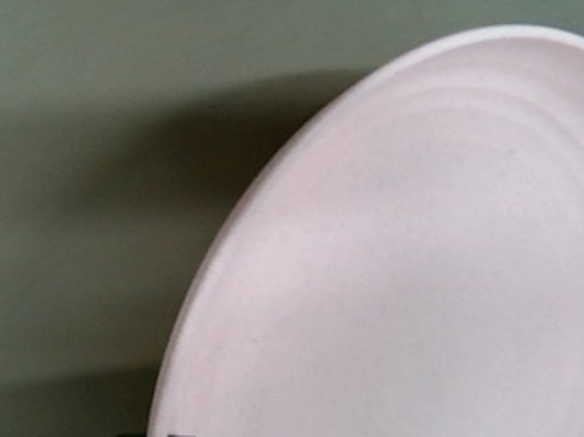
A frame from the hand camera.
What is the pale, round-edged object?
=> A plate or shallow dish
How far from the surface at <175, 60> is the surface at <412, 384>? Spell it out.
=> Four inches.
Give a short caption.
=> Pale pink dish on a grey-green surface
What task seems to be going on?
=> The camera is close over an empty dish, perhaps to pick it up or place something in it, but the task isn't clear.
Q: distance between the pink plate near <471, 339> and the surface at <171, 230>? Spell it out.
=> Three inches.
